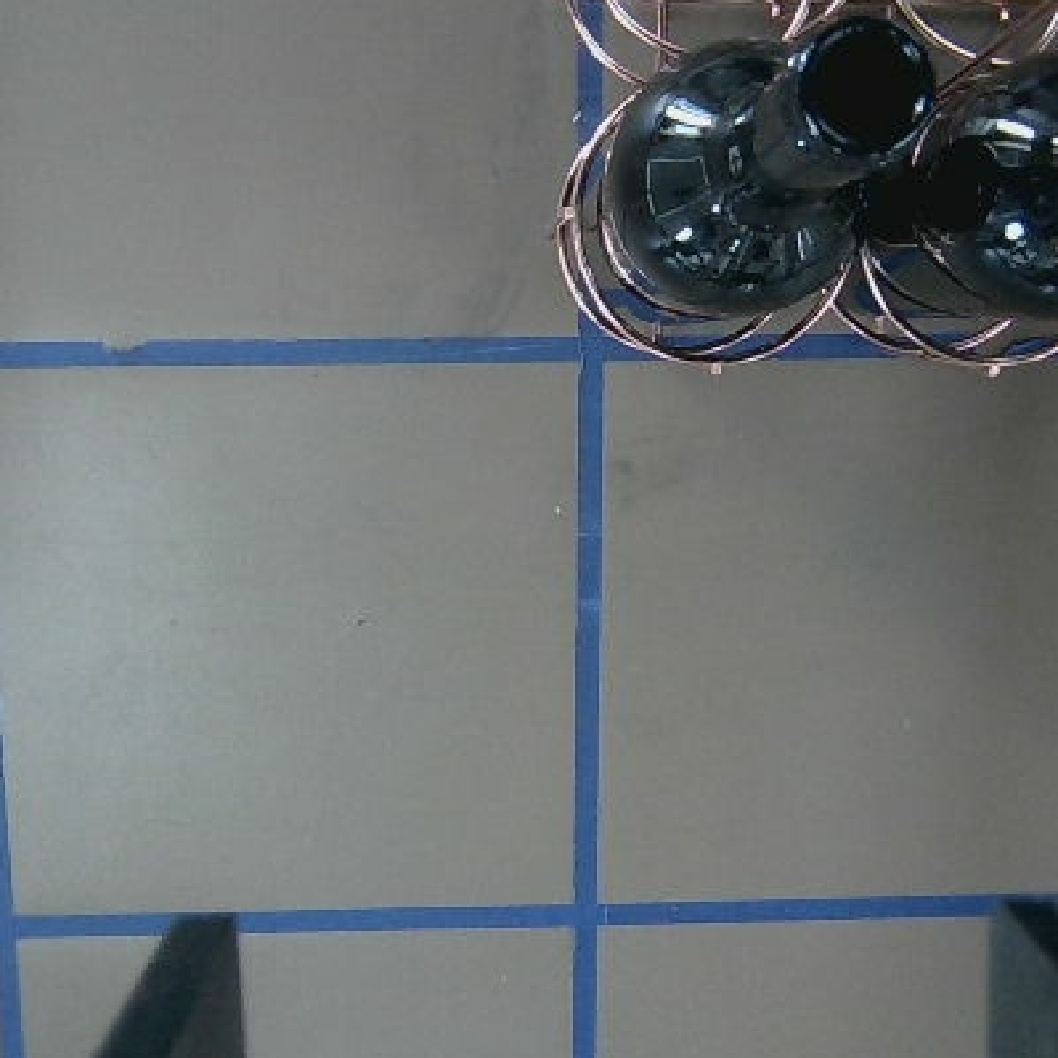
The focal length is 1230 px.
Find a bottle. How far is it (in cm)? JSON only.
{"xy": [741, 149], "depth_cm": 28.2}
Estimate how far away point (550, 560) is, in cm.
49.6
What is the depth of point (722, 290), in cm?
32.3
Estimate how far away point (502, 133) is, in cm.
46.9
